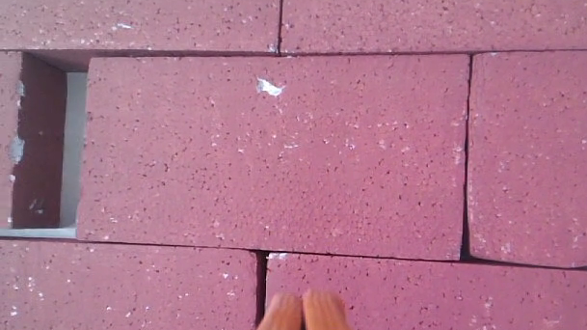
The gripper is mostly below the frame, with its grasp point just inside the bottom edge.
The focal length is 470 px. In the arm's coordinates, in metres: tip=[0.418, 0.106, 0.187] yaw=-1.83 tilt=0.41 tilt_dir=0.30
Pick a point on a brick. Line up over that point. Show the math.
Brick: at (543, 182)
Going straight down, the gripper lands at: (362, 253)
Offset right in the picture ≈ 0.096 m
Offset up in the picture ≈ 0.042 m
Picture right, in the arm's axes = (cos(yaw), sin(yaw)) = (cos(-1.83), sin(-1.83)) = (-0.256, -0.967)
Picture up, in the arm's axes = (-sin(yaw), cos(yaw)) = (0.967, -0.256)
Move = offset right · picture right + offset up · picture up = 0.096 · (-0.256, -0.967) + 0.042 · (0.967, -0.256) = (0.016, -0.104) m
Goal = tip + move = (0.418, 0.106) + (0.016, -0.104) = (0.434, 0.002) m
Length of the move = √(0.016² + (-0.104)²) = 0.105 m
Lined up to begin with (within 0.02 m)? 0.105 ≥ 0.02, so no
